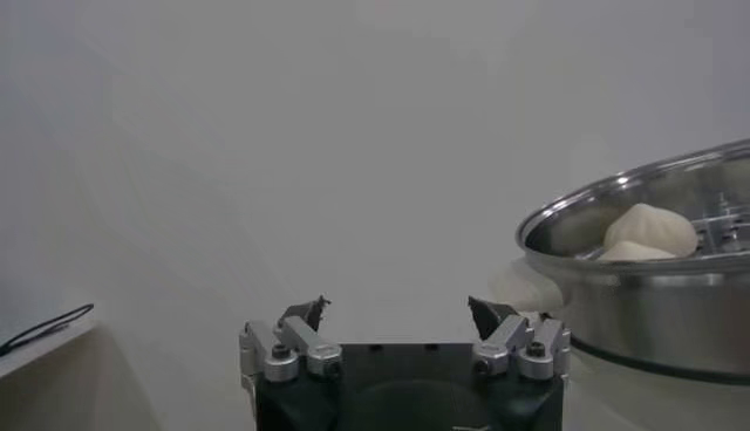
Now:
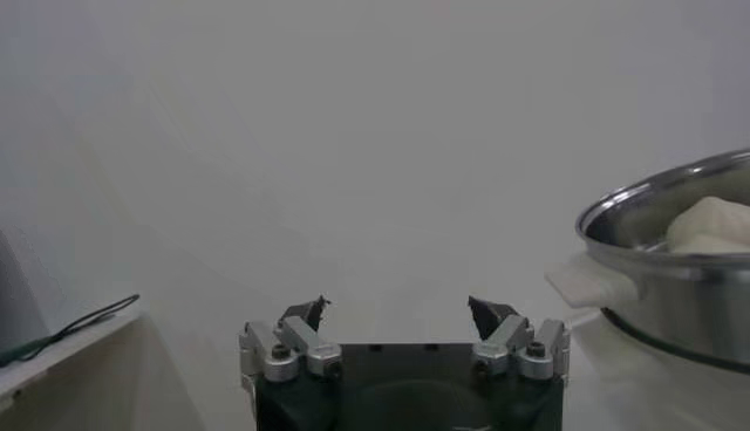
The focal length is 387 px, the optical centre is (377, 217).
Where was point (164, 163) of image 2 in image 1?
[120, 170]
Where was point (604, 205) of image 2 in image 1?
[544, 213]
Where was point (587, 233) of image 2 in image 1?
[527, 240]
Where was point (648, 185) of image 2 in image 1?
[584, 194]
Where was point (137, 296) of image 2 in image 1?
[91, 306]
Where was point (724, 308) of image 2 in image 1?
[632, 312]
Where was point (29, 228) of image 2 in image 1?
out of view
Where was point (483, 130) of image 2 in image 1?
[439, 138]
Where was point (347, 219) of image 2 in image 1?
[307, 226]
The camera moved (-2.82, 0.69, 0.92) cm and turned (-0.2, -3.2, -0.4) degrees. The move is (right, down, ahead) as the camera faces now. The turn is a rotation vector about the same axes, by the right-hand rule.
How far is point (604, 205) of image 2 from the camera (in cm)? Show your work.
Match in image 1: (544, 213)
Lens distortion: small
Without the rotation = (544, 213) rotated by (0.2, 3.2, 0.4) degrees = (570, 213)
Shift in x = 570 − 604 = -34 px
Pixels from centre = 570 − 377 = 193 px
Depth = (focal length × move right − pixels from centre × move ahead) / shift = (387 × (-2.82) − 193 × 0.92) / (-34) = (-1091.34 − 177.56) / (-34) = -1268.9 / (-34) = 37.3 cm
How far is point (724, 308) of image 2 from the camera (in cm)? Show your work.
Match in image 1: (632, 312)
Lens distortion: small
Without the rotation = (632, 312) rotated by (0.2, 3.2, 0.4) degrees = (663, 316)
Shift in x = 663 − 724 = -61 px
Pixels from centre = 663 − 377 = 286 px
Depth = (focal length × move right − pixels from centre × move ahead) / shift = (387 × (-2.82) − 286 × 0.92) / (-61) = (-1091.34 − 263.12) / (-61) = -1354.46 / (-61) = 22.2 cm
